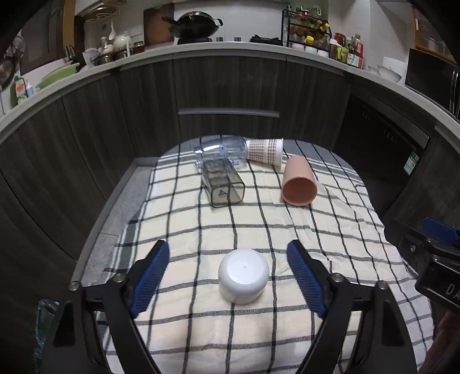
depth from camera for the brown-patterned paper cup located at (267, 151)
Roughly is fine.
approx. 16 inches
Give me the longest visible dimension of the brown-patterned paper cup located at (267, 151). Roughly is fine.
approx. 3 inches
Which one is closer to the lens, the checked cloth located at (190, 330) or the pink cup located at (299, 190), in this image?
the checked cloth
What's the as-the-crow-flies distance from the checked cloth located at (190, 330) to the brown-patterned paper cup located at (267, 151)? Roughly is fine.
approx. 16 inches
